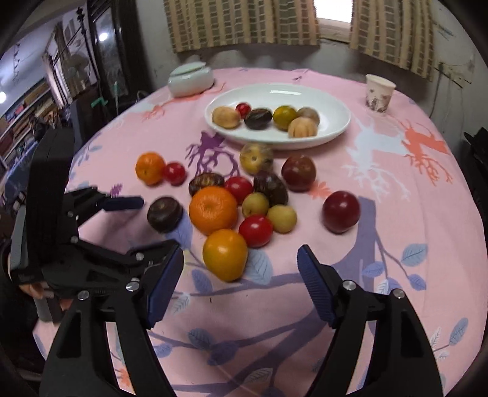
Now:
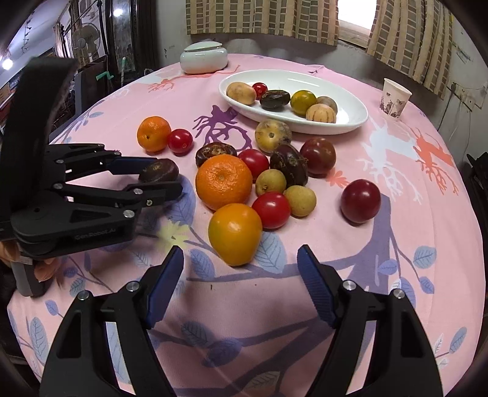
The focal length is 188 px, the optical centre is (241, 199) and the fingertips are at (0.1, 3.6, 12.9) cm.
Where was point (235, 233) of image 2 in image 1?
[224, 255]
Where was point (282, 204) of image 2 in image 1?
[264, 226]
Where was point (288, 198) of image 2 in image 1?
[270, 219]
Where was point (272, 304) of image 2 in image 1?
[262, 310]
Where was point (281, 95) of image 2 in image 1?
[262, 114]
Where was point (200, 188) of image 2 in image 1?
[193, 218]
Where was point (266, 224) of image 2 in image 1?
[252, 244]
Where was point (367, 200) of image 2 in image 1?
[344, 210]
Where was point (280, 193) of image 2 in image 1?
[262, 215]
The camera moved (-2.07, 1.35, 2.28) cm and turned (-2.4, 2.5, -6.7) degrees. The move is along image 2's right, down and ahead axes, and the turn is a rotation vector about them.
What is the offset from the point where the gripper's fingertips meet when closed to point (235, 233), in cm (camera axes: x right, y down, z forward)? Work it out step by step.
Same point in image 1: (224, 255)
Lens distortion: small
Without the rotation = (224, 255) rotated by (2.4, -2.5, 6.7) degrees = (210, 244)
Shift in x = 210 - 235 = -25 px
Pixels from centre = 210 - 241 = -31 px
Depth = (focal length * move right - pixels from centre * move ahead) / shift = (188 * (-2.07) - (-31) * 2.28) / (-25) = (-389.16 - (-70.68)) / (-25) = -318.48 / (-25) = 12.7 cm
Right of the camera = (x - centre x) * depth / focal length = (235 - 241) * 12.7 / 188 = -0.4 cm
Down from the camera = (y - centre y) * depth / focal length = (233 - 199) * 12.7 / 188 = 2.3 cm
From the fingertips = (right, down, depth) - fingertips = (-0.4, 2.3, 12.7) - (0.1, 3.6, 12.9) = (-0.5, -1.3, -0.2) cm
Between the fingers? maybe
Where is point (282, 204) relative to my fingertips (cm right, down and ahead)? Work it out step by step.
Same point in image 1: (264, 226)
Lens distortion: small
Without the rotation = (264, 226) rotated by (2.4, -2.5, 6.7) degrees = (253, 220)
Shift in x = 253 - 282 = -29 px
Pixels from centre = 253 - 241 = 12 px
Depth = (focal length * move right - pixels from centre * move ahead) / shift = (188 * (-2.07) - 12 * 2.28) / (-29) = (-389.16 - 27.36) / (-29) = -416.52 / (-29) = 14.4 cm
Right of the camera = (x - centre x) * depth / focal length = (282 - 241) * 14.4 / 188 = 3.1 cm
Down from the camera = (y - centre y) * depth / focal length = (204 - 199) * 14.4 / 188 = 0.4 cm
From the fingertips = (right, down, depth) - fingertips = (3.1, 0.4, 14.4) - (0.1, 3.6, 12.9) = (3.0, -3.2, 1.5) cm
Between the fingers? no
